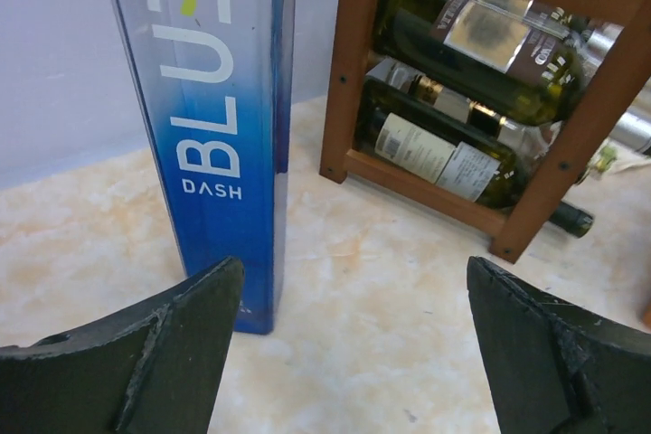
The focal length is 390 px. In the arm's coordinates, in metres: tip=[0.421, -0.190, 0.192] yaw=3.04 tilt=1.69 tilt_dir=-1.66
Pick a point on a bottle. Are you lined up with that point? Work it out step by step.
Bottle: at (417, 137)
Going straight down, the gripper lands at: (329, 429)
Gap right in the image ≈ 0.076 m
Gap up in the image ≈ 0.260 m
Image right, in the arm's axes = (cos(yaw), sin(yaw)) = (cos(3.04), sin(3.04)) = (-0.995, 0.101)
Image up, in the arm's axes = (-sin(yaw), cos(yaw)) = (-0.101, -0.995)
Move = gap right × image right + gap up × image up = 0.076 × (-0.995, 0.101) + 0.260 × (-0.101, -0.995) = (-0.102, -0.251) m
Target = tip + move = (0.421, -0.190) + (-0.102, -0.251) = (0.319, -0.441) m
Distance to move = √((-0.102)² + (-0.251)²) = 0.271 m
Lined up (within 0.02 m)? 0.271 ≥ 0.02, so no
